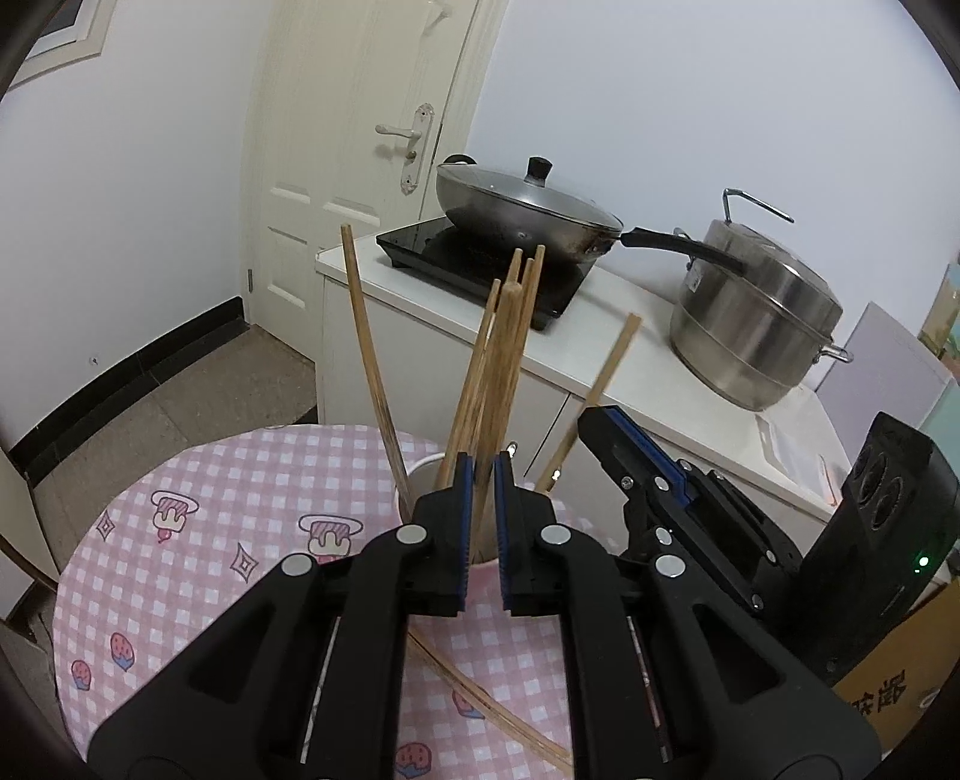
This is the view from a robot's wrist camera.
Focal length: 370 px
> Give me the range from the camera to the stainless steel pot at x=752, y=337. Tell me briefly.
Looks like 41.5 centimetres.
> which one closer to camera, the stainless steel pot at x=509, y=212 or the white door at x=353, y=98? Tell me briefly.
Looks like the stainless steel pot.
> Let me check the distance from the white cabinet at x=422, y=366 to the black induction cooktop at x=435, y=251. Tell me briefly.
approx 16.2 centimetres
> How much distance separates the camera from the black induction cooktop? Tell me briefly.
It's about 49.6 centimetres away.
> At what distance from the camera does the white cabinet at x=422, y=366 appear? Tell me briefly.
Its depth is about 49.1 centimetres.
